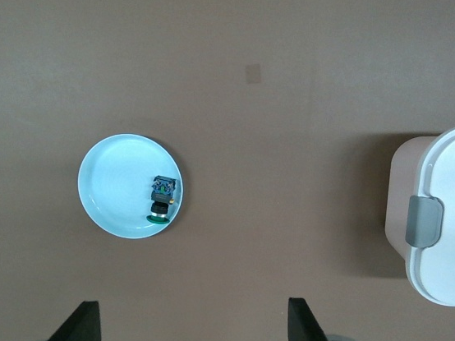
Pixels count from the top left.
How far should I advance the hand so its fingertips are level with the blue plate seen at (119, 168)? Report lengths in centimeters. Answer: 40.0 centimeters.
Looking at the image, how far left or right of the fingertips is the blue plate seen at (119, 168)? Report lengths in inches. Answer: Left: 6.3 inches.
